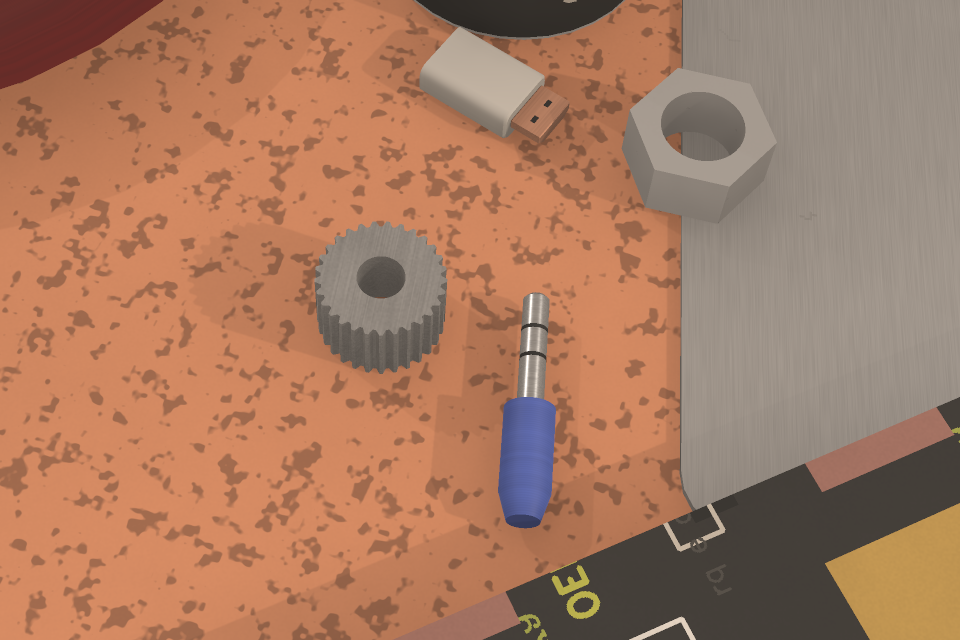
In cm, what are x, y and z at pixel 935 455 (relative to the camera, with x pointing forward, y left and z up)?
(37.1, -10.0, -3.0)

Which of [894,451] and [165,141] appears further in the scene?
[165,141]

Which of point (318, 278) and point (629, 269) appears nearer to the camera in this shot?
point (318, 278)

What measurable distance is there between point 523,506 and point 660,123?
10.5cm

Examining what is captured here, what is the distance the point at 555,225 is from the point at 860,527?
0.363 ft

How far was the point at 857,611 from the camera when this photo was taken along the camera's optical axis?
0.35 meters

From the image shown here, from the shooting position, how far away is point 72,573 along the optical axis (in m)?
0.37

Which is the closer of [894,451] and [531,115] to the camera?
[894,451]

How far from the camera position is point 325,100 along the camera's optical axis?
0.44 meters

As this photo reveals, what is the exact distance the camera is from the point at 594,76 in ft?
1.46

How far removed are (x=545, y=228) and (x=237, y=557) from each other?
113mm

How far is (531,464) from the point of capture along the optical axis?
377 mm

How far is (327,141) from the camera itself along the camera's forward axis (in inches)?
17.00

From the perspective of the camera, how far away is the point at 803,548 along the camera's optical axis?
359mm

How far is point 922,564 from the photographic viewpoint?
14.11 inches

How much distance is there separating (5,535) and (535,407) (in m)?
0.12

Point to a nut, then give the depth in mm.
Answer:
[710,117], 429 mm

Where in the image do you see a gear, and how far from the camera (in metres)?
[380, 275], 0.401 metres

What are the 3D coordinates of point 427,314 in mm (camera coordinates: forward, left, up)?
(387, 12, 1)
